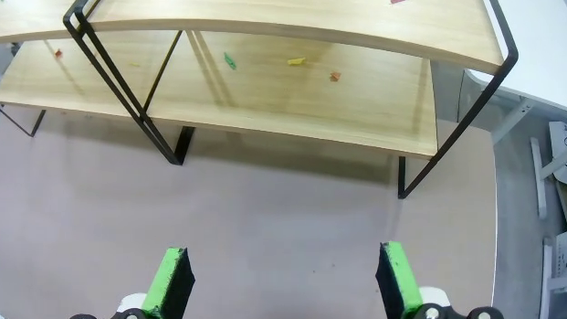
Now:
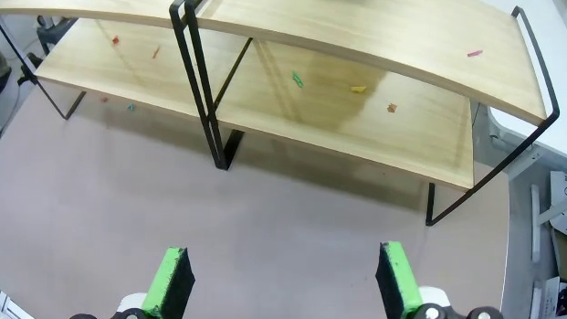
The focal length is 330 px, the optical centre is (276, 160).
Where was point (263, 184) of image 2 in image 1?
[219, 175]
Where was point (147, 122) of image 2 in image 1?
[104, 128]
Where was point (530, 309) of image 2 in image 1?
[542, 268]
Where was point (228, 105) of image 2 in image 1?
[160, 100]
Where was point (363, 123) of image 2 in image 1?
[303, 98]
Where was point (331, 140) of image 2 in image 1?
[268, 121]
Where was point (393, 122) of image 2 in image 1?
[337, 92]
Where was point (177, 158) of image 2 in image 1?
[133, 160]
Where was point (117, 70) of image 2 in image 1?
[60, 83]
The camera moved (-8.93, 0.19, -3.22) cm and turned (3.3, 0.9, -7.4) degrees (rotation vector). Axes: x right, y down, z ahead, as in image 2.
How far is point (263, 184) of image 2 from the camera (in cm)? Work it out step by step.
Same point in image 1: (219, 175)
Lens distortion: small
Without the rotation = (219, 175) rotated by (-3.3, -0.9, 7.4) degrees = (211, 186)
Shift in x = 211 - 263 = -52 px
Pixels from centre = 211 - 276 = -65 px
Depth = (focal length * move right - pixels from centre * move ahead) / shift = (330 * (-8.93) - (-65) * (-3.22)) / (-52) = (-2946.9 - 209.3) / (-52) = -3156.2 / (-52) = 60.7 cm
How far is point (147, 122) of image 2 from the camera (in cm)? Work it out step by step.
Same point in image 1: (104, 128)
Lens distortion: too large to triangulate
Estimated depth ~ 65.4 cm
